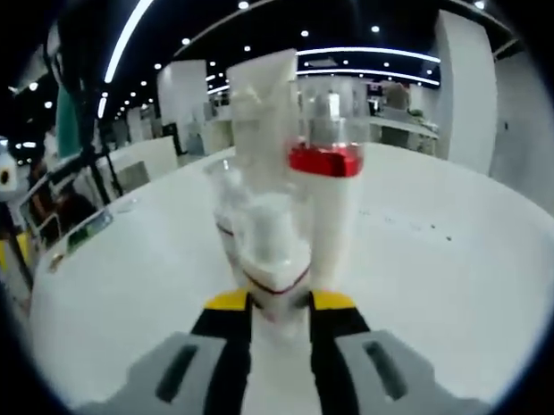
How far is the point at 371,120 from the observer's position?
5.937 feet

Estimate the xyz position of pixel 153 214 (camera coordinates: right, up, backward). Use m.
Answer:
(-0.238, -0.013, -0.302)

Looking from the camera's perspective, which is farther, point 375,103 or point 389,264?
point 375,103

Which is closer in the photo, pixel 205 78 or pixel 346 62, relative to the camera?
pixel 205 78

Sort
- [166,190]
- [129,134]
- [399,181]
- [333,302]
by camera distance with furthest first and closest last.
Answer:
[129,134]
[166,190]
[399,181]
[333,302]

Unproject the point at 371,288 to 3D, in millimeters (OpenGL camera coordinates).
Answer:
(89, -77, -149)

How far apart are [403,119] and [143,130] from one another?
597.4cm

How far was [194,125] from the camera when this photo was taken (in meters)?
3.553

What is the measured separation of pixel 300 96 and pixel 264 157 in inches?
1.60

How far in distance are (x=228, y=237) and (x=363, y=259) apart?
0.146 metres

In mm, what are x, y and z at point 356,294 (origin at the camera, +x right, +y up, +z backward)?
(73, -80, -147)

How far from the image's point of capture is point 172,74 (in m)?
2.984

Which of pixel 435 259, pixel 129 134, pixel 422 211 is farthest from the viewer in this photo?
pixel 129 134

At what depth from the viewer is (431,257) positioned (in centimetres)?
16.2

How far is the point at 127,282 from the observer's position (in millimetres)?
164

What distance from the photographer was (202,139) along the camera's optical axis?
11.255ft

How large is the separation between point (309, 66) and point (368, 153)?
228.57 inches

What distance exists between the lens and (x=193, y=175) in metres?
0.466

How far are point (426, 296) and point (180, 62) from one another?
515.1cm

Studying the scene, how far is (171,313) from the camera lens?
13.7 centimetres

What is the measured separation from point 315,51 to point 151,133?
491.2cm

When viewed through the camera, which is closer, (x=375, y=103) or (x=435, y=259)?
(x=435, y=259)

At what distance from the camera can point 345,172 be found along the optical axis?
8.3 cm
